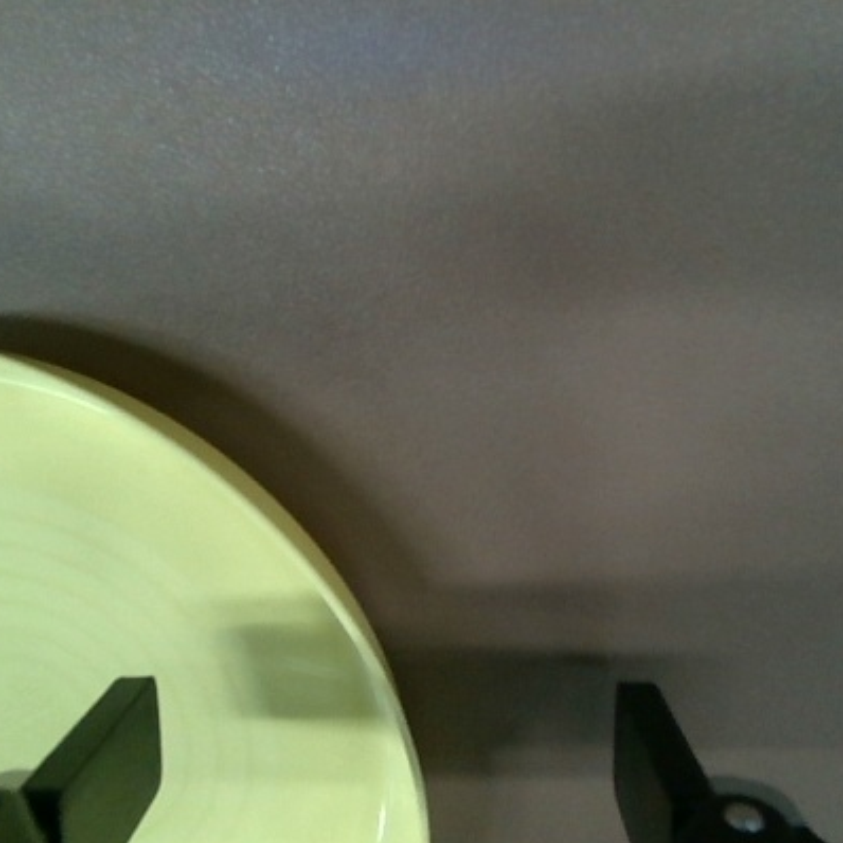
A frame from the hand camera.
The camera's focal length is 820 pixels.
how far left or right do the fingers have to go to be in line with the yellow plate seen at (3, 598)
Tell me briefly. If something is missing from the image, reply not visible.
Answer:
Just about 8.0 centimeters left.
